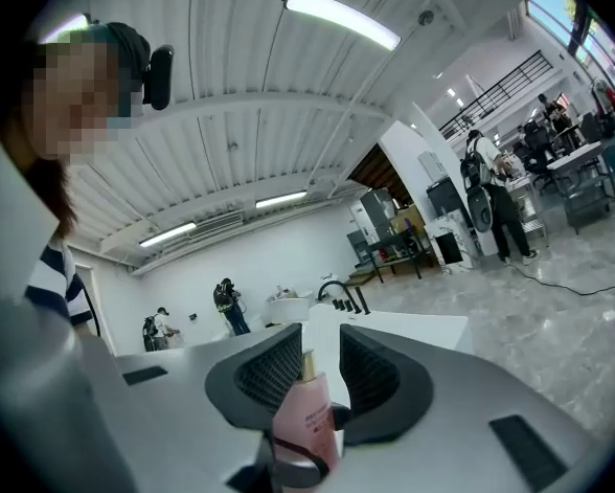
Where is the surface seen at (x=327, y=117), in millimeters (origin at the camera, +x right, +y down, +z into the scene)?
(302, -2040, 2059)

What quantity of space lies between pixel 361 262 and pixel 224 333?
169.95 inches

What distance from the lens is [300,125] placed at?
6.714 feet

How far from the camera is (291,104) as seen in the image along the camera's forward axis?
1457 millimetres

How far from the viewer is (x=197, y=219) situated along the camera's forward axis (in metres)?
3.095

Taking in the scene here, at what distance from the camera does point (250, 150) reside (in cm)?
213.5

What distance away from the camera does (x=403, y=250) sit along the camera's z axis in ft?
9.511

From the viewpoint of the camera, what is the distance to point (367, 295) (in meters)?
3.004

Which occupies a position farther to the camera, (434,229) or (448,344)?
(434,229)

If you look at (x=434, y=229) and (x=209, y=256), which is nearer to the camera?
(x=434, y=229)

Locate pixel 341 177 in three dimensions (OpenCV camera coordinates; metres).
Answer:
(0.873, -1.801, 3.822)

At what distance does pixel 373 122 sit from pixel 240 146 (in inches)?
95.77

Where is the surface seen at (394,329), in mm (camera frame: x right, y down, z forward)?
(403, 388, 620)

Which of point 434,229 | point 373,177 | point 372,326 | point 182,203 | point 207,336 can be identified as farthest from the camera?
point 373,177

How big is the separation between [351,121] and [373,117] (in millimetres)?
478

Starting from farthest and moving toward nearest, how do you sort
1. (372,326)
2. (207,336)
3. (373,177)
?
(373,177) > (207,336) > (372,326)

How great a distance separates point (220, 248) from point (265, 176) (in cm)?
215.0

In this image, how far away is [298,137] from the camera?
229.4 cm

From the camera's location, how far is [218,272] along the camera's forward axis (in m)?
3.567

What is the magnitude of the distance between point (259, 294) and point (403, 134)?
5.462m

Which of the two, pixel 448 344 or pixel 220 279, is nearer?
pixel 448 344

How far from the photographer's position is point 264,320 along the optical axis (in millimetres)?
3598

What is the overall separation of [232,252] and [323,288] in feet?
11.309
